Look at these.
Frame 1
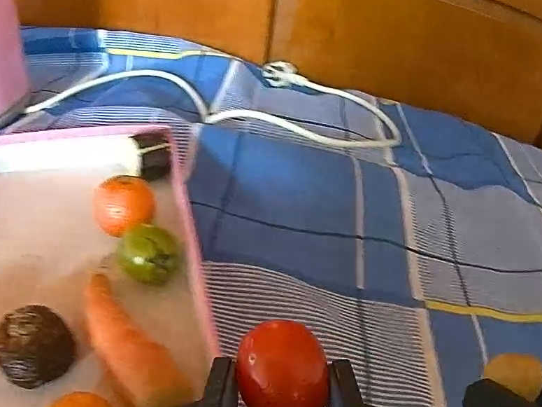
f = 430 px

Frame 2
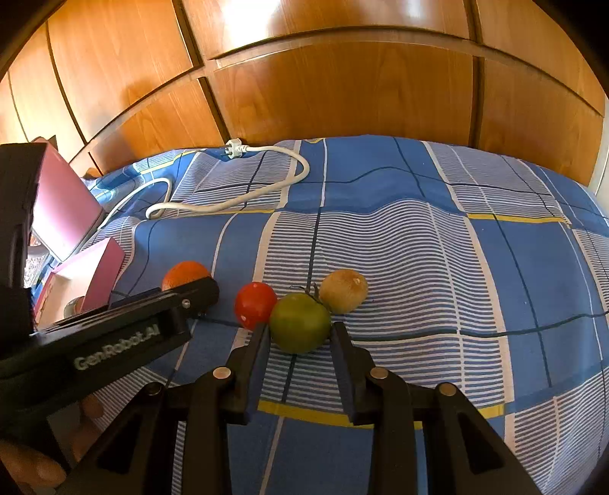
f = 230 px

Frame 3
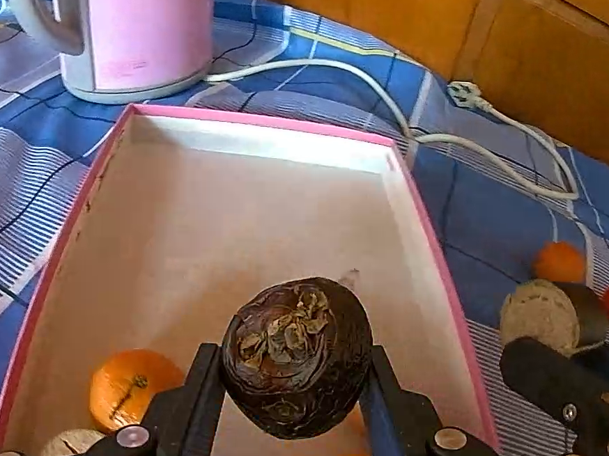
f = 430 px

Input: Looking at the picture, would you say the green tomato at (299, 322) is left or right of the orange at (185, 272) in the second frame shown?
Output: right
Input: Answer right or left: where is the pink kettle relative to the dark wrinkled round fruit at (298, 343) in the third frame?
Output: left
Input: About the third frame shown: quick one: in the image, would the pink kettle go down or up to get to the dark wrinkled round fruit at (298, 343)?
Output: down
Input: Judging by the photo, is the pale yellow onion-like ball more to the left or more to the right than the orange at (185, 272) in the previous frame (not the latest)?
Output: right
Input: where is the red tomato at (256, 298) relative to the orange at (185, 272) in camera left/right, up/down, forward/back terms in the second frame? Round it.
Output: right by 5 centimeters, down by 1 centimeter, back by 1 centimeter
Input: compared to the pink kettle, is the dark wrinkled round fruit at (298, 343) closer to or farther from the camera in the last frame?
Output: closer
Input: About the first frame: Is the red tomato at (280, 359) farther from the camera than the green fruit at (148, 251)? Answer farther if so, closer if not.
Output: closer
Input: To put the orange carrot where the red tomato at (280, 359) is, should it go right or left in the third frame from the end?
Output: right
